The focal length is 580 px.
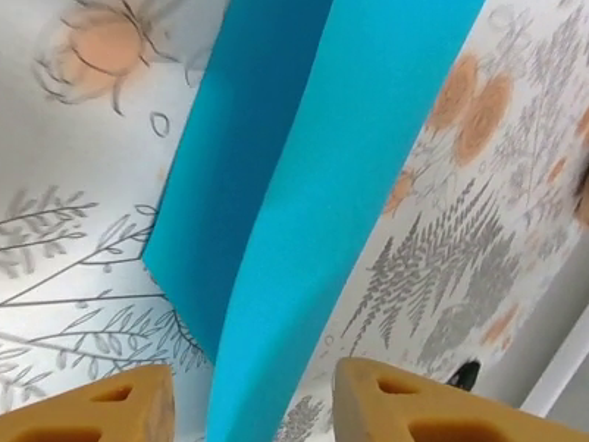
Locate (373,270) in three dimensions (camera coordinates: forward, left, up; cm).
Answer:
(23.7, -3.1, -1.9)

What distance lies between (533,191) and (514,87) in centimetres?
14.0

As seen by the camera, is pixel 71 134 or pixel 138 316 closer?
pixel 71 134

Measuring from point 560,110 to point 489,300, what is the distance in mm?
173

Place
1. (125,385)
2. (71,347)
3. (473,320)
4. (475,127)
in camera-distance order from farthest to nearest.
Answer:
(473,320) → (475,127) → (71,347) → (125,385)

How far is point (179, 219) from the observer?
12.2cm

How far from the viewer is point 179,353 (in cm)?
16.0

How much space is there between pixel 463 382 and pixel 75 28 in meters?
0.475

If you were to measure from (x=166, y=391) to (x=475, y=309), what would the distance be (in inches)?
14.56

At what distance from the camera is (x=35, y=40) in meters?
0.082

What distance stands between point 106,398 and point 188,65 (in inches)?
2.40

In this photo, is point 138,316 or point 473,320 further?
point 473,320

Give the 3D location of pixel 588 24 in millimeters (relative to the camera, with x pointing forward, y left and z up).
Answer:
(278, -139, 94)

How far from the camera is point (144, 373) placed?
86mm

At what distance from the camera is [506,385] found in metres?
0.745

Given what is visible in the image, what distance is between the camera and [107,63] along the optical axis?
0.093m

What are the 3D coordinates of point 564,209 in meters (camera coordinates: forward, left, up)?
(0.478, -0.213, 0.010)

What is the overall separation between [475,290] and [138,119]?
1.087ft

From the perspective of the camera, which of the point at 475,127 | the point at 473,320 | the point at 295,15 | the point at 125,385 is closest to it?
the point at 125,385

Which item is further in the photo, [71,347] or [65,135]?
[71,347]

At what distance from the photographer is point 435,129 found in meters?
0.209

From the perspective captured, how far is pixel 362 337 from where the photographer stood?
270 mm

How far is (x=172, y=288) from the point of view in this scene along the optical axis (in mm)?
129
